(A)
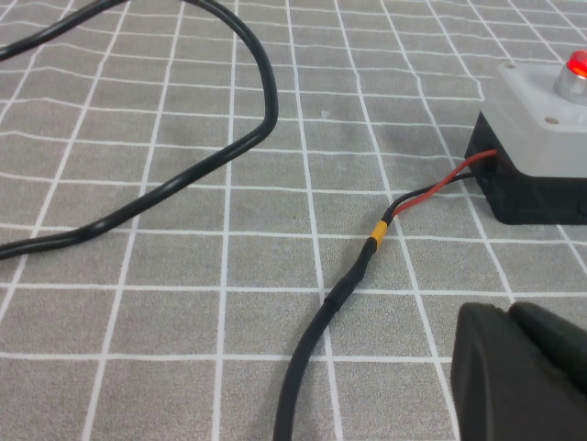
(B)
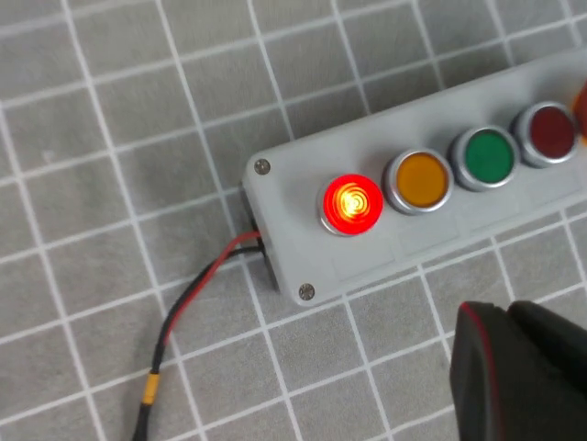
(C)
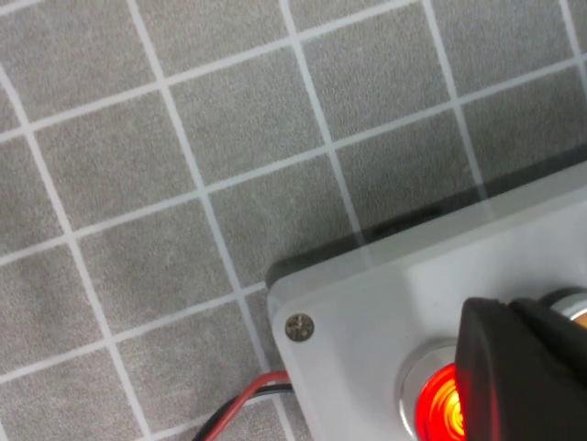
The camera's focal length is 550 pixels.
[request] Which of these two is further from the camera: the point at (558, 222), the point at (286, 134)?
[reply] The point at (286, 134).
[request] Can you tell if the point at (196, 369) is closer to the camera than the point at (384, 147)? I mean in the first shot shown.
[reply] Yep.
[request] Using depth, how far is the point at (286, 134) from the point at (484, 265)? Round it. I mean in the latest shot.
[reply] 3 inches.
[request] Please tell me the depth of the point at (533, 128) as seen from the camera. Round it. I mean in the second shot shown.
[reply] 10 inches.
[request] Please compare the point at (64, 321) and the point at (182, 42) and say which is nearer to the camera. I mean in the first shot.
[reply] The point at (64, 321).
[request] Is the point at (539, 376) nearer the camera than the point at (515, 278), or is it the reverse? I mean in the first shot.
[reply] The point at (539, 376).
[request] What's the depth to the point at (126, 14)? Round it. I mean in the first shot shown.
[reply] 20 inches.
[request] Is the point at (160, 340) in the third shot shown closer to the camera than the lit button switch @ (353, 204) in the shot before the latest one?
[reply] Yep.
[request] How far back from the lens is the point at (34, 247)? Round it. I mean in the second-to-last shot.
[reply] 11 inches.
